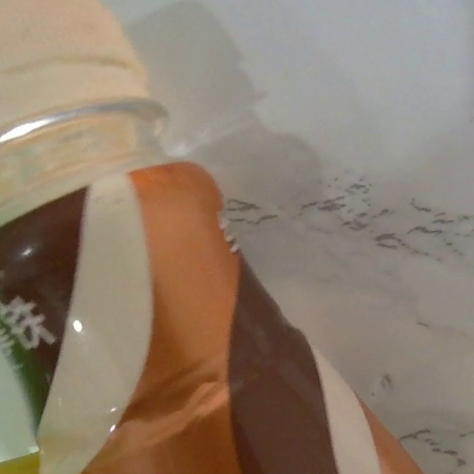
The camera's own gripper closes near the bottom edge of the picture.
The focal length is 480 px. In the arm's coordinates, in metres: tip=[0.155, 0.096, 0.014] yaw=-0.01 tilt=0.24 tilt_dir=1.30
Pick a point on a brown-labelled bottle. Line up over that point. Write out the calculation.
Brown-labelled bottle: at (192, 388)
Going straight down, the gripper lands at: (301, 446)
Gap right in the picture ≈ -0.015 m
Gap up in the picture ≈ 0.030 m
Picture right, in the arm's axes = (cos(yaw), sin(yaw)) = (cos(-0.01), sin(-0.01)) = (1.000, -0.010)
Picture up, in the arm's axes = (-sin(yaw), cos(yaw)) = (0.010, 1.000)
Move = gap right * picture right + gap up * picture up = -0.015 * (1.000, -0.010) + 0.030 * (0.010, 1.000) = (-0.015, 0.030) m
Goal = tip + move = (0.155, 0.096) + (-0.015, 0.030) = (0.140, 0.126) m
Distance to move = sqrt((-0.015)^2 + 0.030^2) = 0.034 m
Lined up before the move (within 0.02 m)? 0.034 >= 0.02, so no
